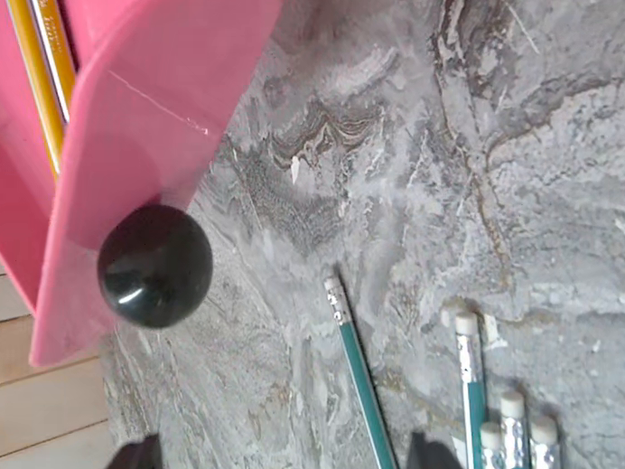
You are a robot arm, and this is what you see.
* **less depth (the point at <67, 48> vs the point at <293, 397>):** point at <67, 48>
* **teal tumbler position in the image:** Not in the image.
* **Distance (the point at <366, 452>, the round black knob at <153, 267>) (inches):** 6.6
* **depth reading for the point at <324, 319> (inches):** 11.7
